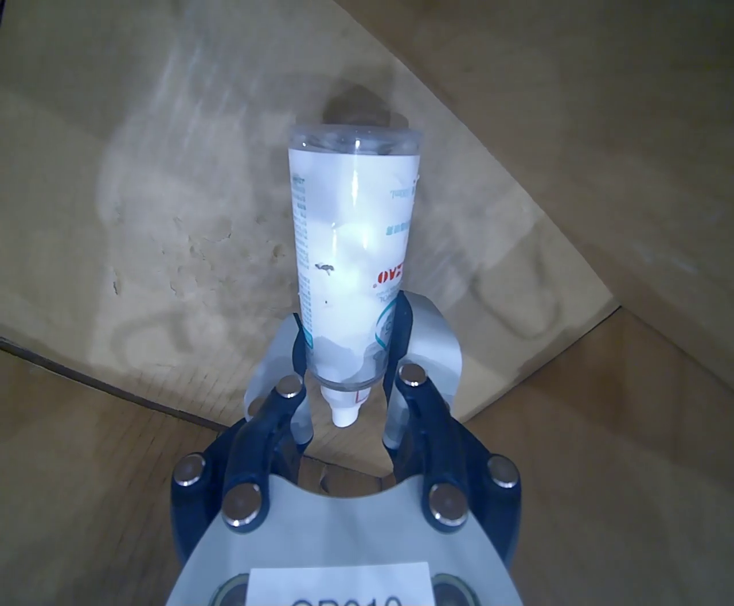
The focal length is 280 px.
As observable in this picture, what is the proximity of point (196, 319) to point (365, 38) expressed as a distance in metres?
0.15

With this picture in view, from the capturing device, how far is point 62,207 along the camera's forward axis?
120mm

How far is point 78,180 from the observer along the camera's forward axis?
0.376 ft

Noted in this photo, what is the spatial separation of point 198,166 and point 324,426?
0.591 feet

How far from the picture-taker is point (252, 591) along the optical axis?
4.6cm

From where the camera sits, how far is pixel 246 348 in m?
0.16

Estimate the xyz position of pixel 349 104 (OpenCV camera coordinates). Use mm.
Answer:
(-4, -71, 100)

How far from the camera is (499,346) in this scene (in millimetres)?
160

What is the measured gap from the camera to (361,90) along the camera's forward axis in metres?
0.10

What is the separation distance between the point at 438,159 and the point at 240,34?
0.08m

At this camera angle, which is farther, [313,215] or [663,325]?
[663,325]

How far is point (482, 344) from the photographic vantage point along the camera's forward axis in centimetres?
15.9

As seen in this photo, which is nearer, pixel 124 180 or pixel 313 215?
pixel 313 215

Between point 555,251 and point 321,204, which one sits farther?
point 555,251

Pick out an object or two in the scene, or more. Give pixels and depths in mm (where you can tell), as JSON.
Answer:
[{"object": "clear bottle", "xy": [352, 241]}, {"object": "cardboard floor", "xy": [173, 200], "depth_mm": 119}]

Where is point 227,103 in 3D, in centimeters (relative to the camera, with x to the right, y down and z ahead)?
(-5.0, -7.3, 10.0)

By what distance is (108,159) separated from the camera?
4.34 inches

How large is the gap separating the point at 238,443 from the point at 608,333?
18.1 cm
